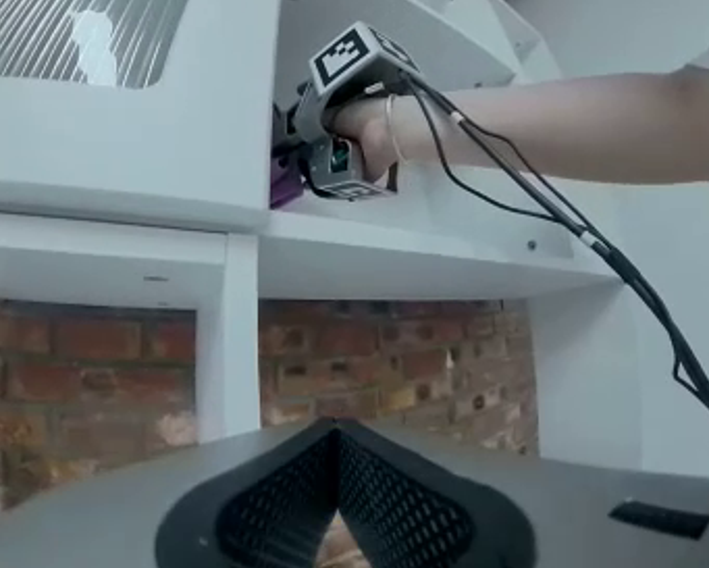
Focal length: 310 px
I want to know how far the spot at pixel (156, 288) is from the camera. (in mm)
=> 199 mm
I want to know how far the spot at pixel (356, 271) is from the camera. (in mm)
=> 262 mm
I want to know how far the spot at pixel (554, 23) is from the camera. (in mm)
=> 850 mm
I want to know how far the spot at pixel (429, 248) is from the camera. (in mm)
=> 220 mm
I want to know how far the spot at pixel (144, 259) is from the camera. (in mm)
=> 125 mm
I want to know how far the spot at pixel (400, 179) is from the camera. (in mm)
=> 570 mm
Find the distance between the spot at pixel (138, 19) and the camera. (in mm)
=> 121 mm
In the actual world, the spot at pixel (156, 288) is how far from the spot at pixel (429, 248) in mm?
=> 196 mm
